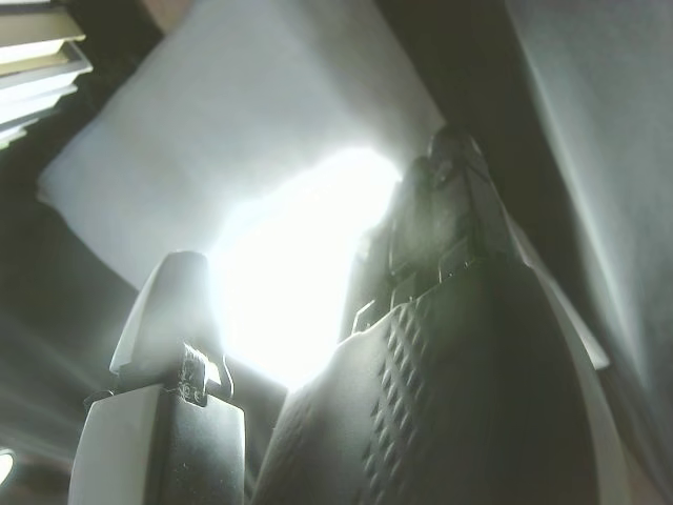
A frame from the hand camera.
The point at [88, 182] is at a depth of 45.0 centimeters.
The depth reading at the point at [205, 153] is 38.6 centimeters.
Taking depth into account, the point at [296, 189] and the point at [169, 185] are 16.5 centimeters apart.
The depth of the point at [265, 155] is 37.1 centimeters.
